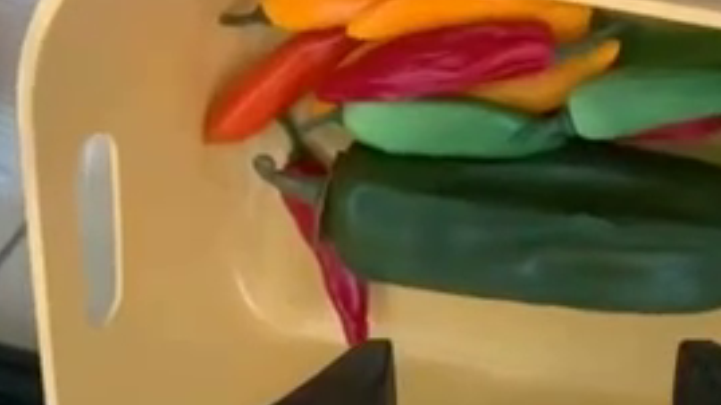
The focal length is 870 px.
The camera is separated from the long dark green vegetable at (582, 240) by 20.5 centimeters.
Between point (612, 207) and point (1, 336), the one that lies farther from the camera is point (1, 336).
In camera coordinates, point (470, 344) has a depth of 25.7 centimeters.
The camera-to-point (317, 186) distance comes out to 22.8 centimeters.
